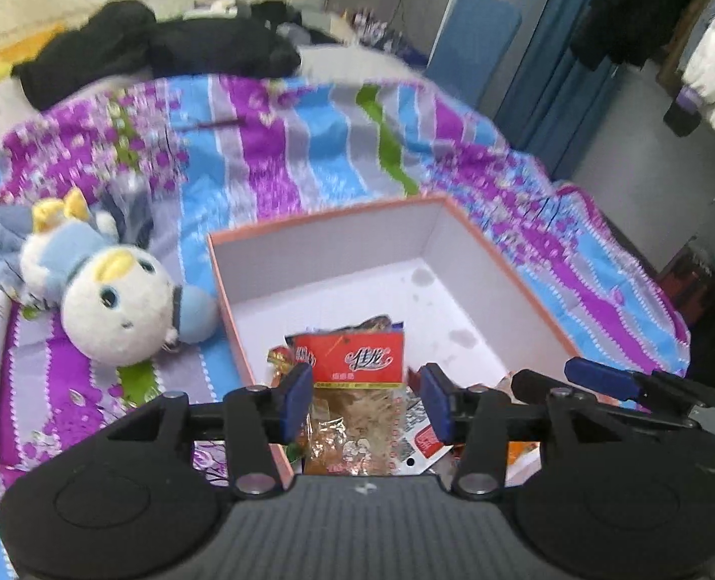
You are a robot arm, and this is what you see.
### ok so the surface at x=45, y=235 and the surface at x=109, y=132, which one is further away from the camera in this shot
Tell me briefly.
The surface at x=109, y=132 sits farther back.

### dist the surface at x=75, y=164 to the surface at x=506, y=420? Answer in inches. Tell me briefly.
Just about 23.7 in.

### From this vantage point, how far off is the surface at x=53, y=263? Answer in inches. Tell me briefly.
About 11.9 in.

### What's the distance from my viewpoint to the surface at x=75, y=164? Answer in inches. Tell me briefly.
It's 16.4 in away.

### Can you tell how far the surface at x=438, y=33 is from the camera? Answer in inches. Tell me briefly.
Depth: 58.9 in.

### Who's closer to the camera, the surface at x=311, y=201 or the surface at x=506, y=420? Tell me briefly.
The surface at x=506, y=420 is in front.

